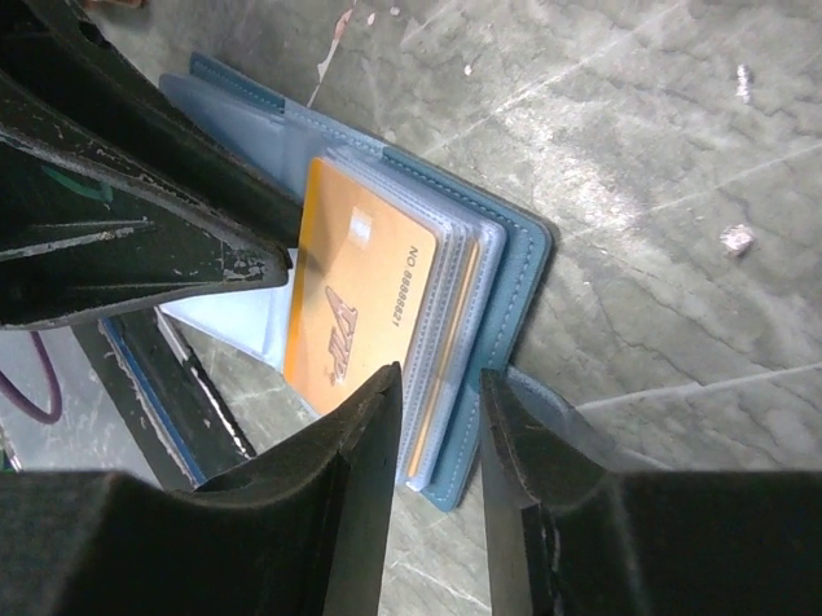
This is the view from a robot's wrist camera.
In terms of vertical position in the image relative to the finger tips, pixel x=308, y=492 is further down.
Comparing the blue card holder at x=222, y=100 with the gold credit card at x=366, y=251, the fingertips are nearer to the gold credit card.
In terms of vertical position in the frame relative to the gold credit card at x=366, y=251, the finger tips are further down.
